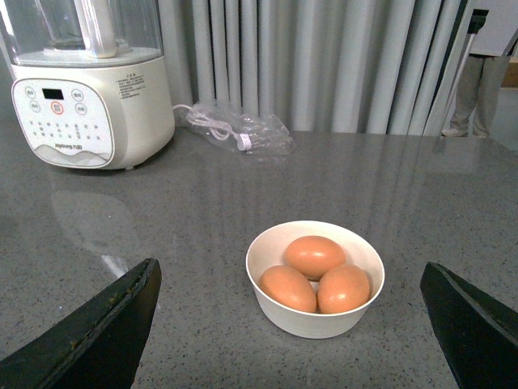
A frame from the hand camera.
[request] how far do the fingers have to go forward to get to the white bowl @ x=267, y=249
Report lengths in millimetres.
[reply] Estimated 169 mm.
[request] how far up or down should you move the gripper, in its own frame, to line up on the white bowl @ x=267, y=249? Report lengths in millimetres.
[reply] Move 128 mm down.
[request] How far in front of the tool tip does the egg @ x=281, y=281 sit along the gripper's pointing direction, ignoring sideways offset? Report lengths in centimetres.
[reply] About 12.1 cm, forward only.
